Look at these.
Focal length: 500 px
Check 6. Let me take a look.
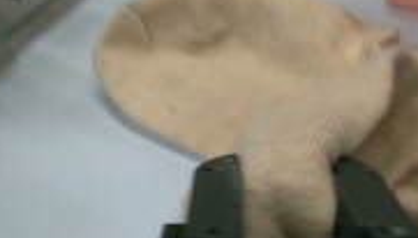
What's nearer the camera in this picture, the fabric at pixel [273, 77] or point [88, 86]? fabric at pixel [273, 77]
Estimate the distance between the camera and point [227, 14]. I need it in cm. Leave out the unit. 21.1
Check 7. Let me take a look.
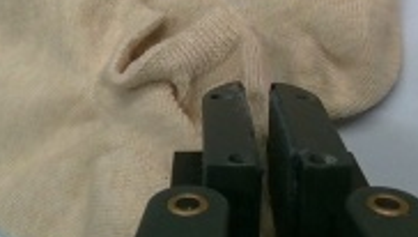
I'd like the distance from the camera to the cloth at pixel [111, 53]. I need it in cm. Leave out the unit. 14.5
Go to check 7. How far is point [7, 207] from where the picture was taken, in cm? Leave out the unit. 13.0
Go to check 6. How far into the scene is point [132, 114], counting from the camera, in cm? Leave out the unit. 20.3
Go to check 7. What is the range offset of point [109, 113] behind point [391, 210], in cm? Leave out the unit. 6.5
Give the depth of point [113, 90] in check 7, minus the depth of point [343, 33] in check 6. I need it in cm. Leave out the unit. -5.8
